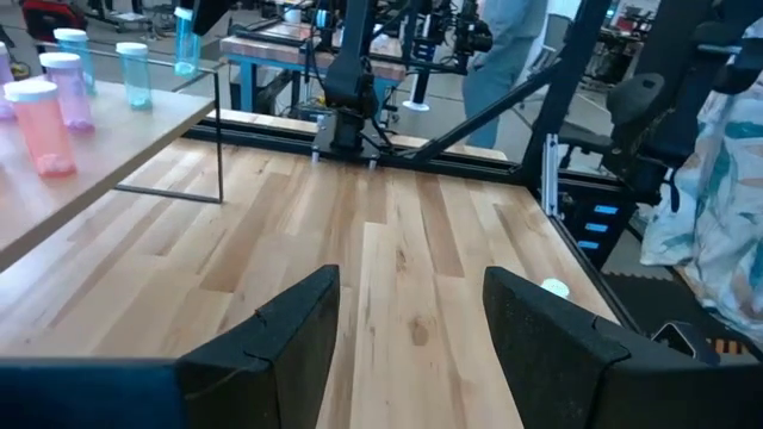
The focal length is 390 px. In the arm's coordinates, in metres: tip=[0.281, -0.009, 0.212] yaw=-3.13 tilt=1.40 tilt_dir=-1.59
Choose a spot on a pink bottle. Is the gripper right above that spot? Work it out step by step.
Pink bottle: pixel (32, 94)
Where the gripper would land: below the image
Offset right in the image ≈ -0.242 m
Offset up in the image ≈ 0.173 m
Image right, in the arm's axes = (cos(yaw), sin(yaw)) = (cos(-3.13), sin(-3.13)) = (-1.000, -0.012)
Image up, in the arm's axes = (-sin(yaw), cos(yaw)) = (0.012, -1.000)
Move = offset right · image right + offset up · image up = -0.242 · (-1.000, -0.012) + 0.173 · (0.012, -1.000) = (0.244, -0.170) m
Target = tip + move = (0.281, -0.009) + (0.244, -0.170) = (0.525, -0.179) m
Length of the move = √(0.244² + (-0.170)²) = 0.297 m
Lined up (within 0.02 m)? 0.297 ≥ 0.02, so no
